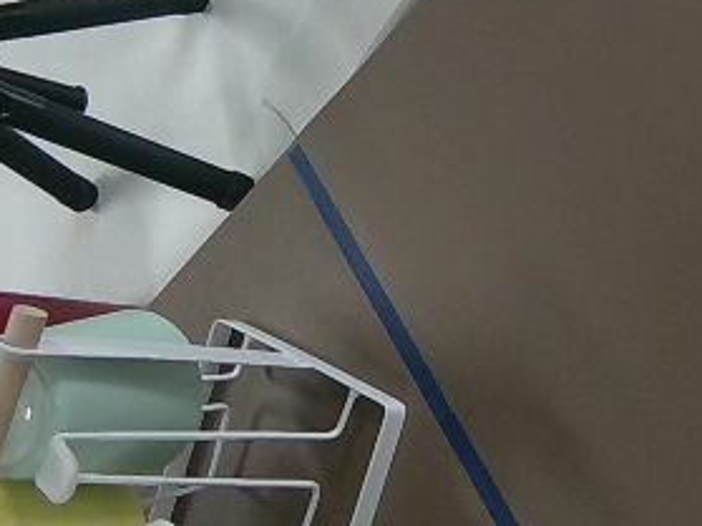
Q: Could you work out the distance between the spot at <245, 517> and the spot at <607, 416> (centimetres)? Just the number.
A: 21.3
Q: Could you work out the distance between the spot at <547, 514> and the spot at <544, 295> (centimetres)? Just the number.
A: 9.3
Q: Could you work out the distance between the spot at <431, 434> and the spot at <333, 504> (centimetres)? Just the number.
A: 6.4
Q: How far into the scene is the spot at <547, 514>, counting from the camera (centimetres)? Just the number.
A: 50.0
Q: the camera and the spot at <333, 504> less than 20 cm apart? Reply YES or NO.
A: NO.
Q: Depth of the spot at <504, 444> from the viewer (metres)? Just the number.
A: 0.519
